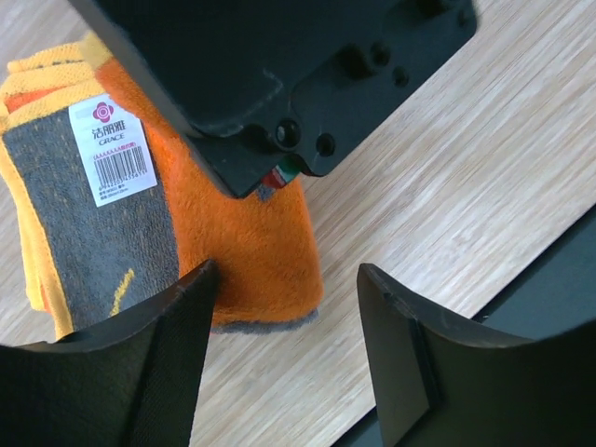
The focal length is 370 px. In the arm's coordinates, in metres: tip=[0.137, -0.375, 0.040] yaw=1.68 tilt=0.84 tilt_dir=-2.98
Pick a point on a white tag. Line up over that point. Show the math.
White tag: at (108, 132)
Going straight down, the gripper lands at: (291, 267)
Offset right in the image ~ -0.083 m
Offset up in the image ~ 0.059 m
Image right, in the arm's axes = (cos(yaw), sin(yaw)) = (cos(1.68), sin(1.68)) = (-0.109, 0.994)
Image up, in the arm's axes = (-sin(yaw), cos(yaw)) = (-0.994, -0.109)
Move = offset right * image right + offset up * image up = -0.083 * (-0.109, 0.994) + 0.059 * (-0.994, -0.109) = (-0.050, -0.089) m
Target = tip + move = (0.137, -0.375) + (-0.050, -0.089) = (0.087, -0.464) m
Distance to move = sqrt((-0.050)**2 + (-0.089)**2) = 0.102 m
Lined up before moving (within 0.02 m)? 0.102 >= 0.02, so no
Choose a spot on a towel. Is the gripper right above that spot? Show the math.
Towel: at (96, 260)
Going straight down, the gripper lands at: (291, 267)
Offset right in the image ~ -0.090 m
Offset up in the image ~ 0.002 m
Image right, in the arm's axes = (cos(yaw), sin(yaw)) = (cos(1.68), sin(1.68)) = (-0.109, 0.994)
Image up, in the arm's axes = (-sin(yaw), cos(yaw)) = (-0.994, -0.109)
Move = offset right * image right + offset up * image up = -0.090 * (-0.109, 0.994) + 0.002 * (-0.994, -0.109) = (0.008, -0.090) m
Target = tip + move = (0.137, -0.375) + (0.008, -0.090) = (0.145, -0.465) m
Distance to move = sqrt(0.008**2 + (-0.090)**2) = 0.090 m
Lined up (within 0.02 m)? 0.090 >= 0.02, so no
